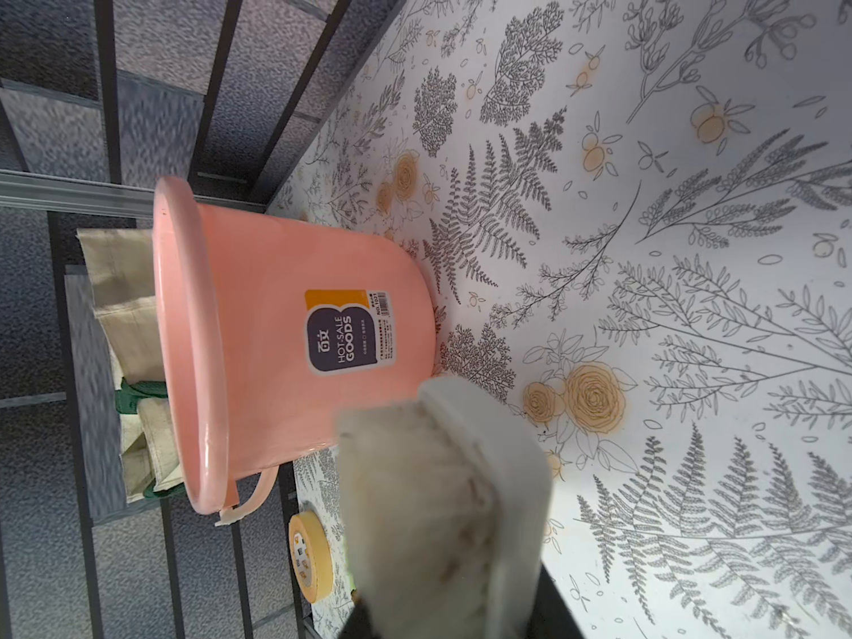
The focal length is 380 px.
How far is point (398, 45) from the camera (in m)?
0.341
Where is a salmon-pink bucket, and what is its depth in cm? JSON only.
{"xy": [295, 308], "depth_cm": 23.7}
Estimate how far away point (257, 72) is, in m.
0.440
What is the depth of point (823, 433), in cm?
15.2
